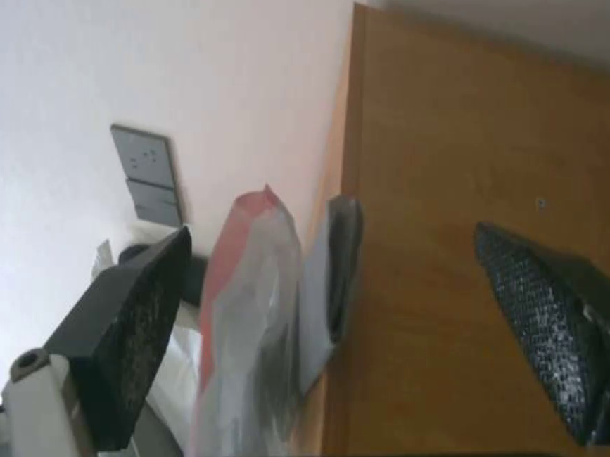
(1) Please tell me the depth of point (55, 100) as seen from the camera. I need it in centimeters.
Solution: It's about 50.6 centimeters away.
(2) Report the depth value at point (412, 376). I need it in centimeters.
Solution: Close to 19.2 centimeters.
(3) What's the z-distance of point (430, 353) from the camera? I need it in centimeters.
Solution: I'd estimate 19.9 centimeters.
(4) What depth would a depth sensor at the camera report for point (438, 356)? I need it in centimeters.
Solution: Estimated at 20.0 centimeters.
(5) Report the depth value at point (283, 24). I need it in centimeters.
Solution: It's about 39.3 centimeters away.
